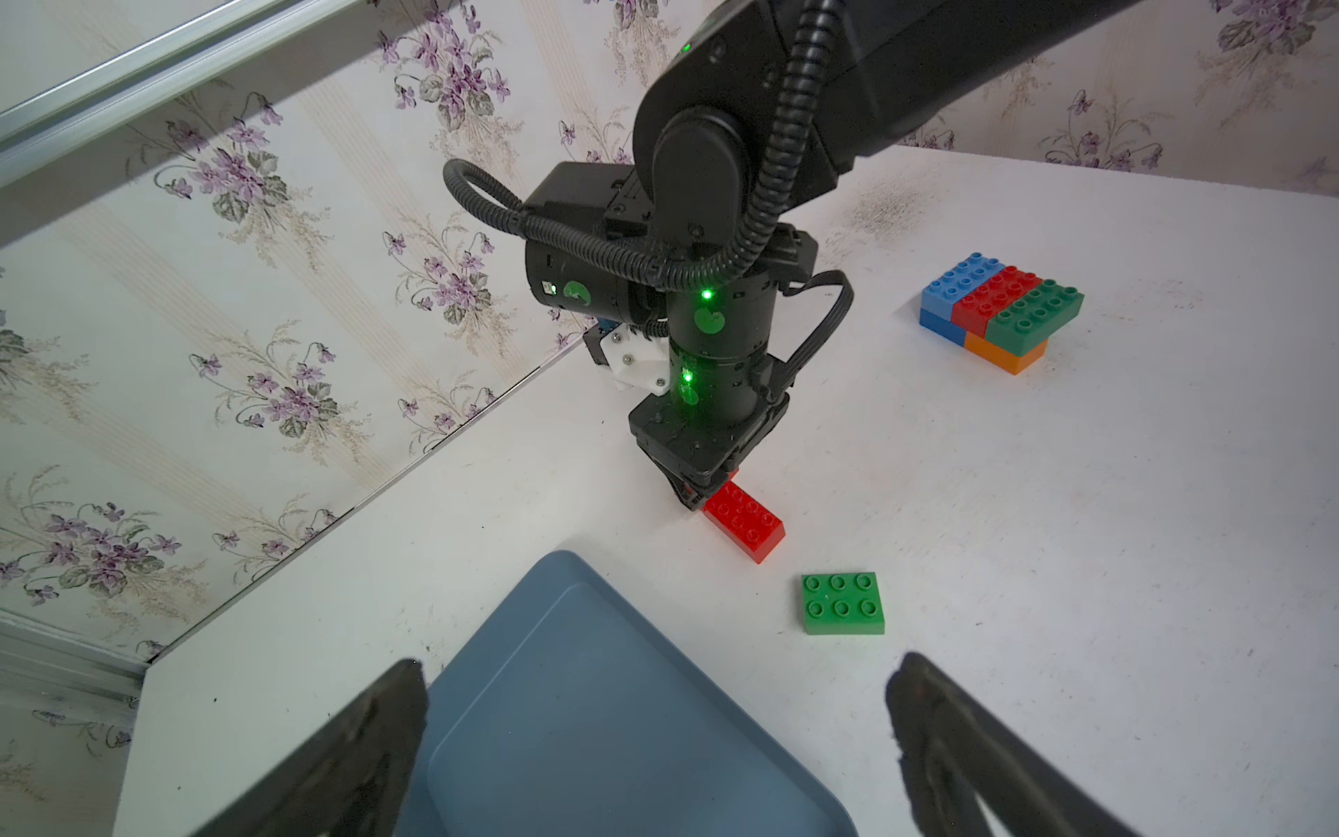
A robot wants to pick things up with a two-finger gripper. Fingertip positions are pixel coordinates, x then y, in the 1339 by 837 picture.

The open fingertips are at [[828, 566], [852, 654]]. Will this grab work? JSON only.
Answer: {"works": true}

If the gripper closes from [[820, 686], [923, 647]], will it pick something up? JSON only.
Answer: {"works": false, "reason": "misses"}

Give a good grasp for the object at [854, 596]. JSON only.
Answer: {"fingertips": [[836, 566], [848, 652]]}

